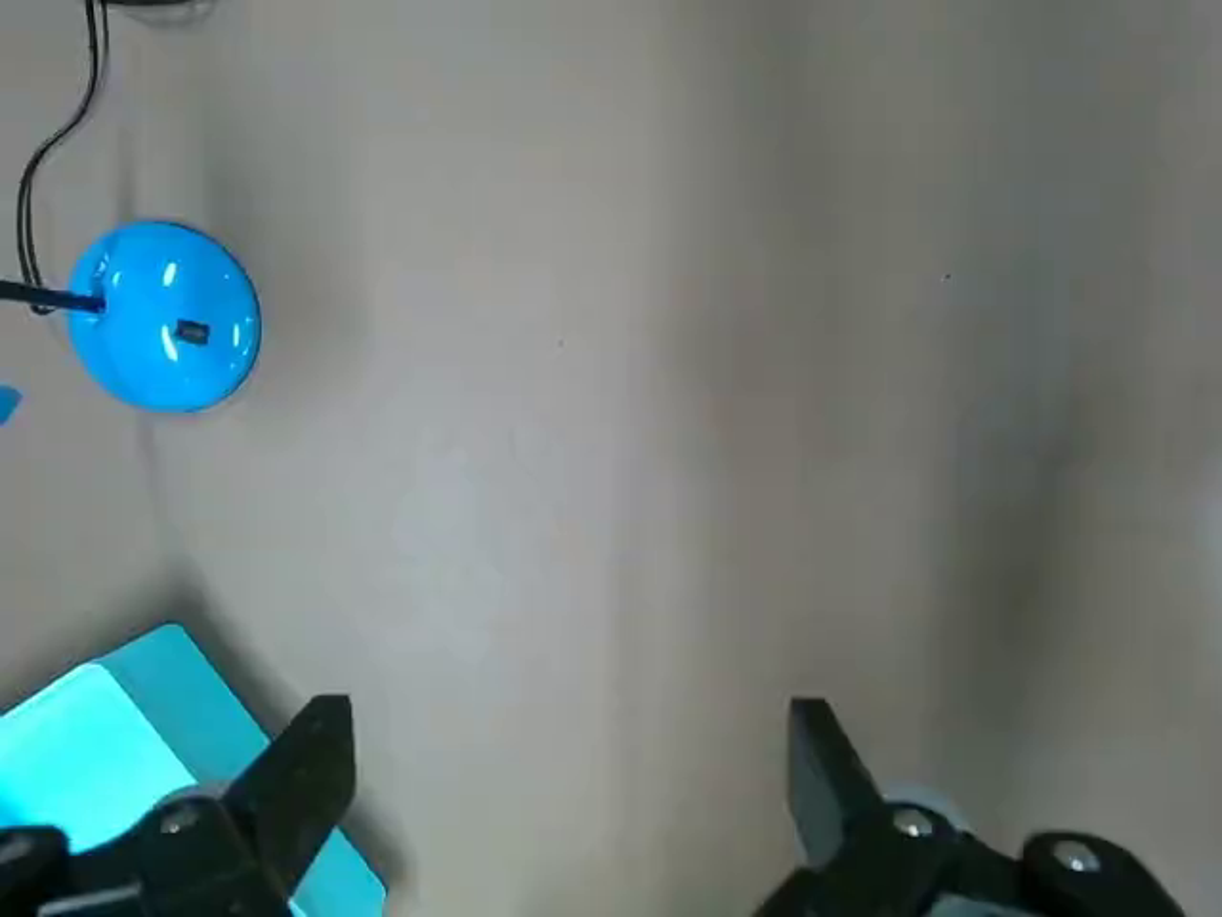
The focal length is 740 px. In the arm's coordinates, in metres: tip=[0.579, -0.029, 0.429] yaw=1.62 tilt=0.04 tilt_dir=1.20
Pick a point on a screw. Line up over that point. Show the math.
Screw: at (1072, 854)
Spot straight below the gripper: (592, 454)
Offset right in the image ≈ 0.062 m
Offset up in the image ≈ 0.013 m, after correcting for the viewing angle (in raw pixels, the point is below the landing spot)
Image right, in the arm's axes = (cos(yaw), sin(yaw)) = (cos(1.62), sin(1.62)) = (-0.049, 0.999)
Image up, in the arm's axes = (-sin(yaw), cos(yaw)) = (-0.999, -0.049)
Move = offset right × image right + offset up × image up = 0.062 × (-0.049, 0.999) + 0.013 × (-0.999, -0.049) = (-0.016, 0.061) m
Goal = tip + move = (0.579, -0.029) + (-0.016, 0.061) = (0.563, 0.032) m
Distance to move = √((-0.016)² + 0.061²) = 0.063 m
Already lined up (within 0.02 m)? 0.063 ≥ 0.02, so no
